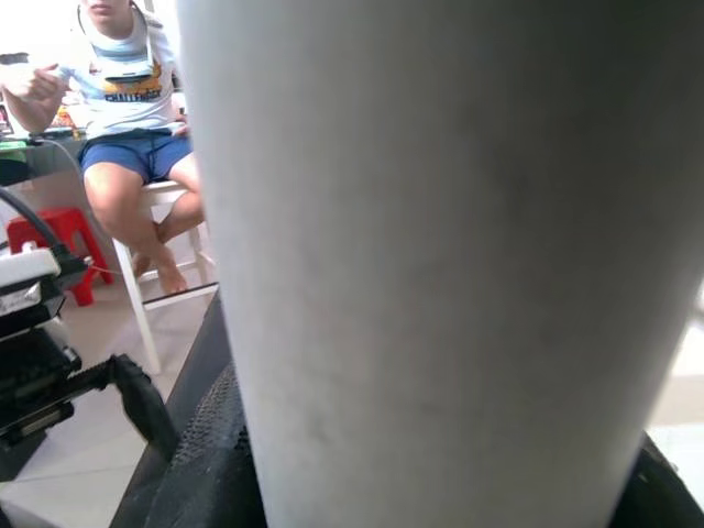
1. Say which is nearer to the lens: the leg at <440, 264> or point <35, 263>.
The leg at <440, 264>.
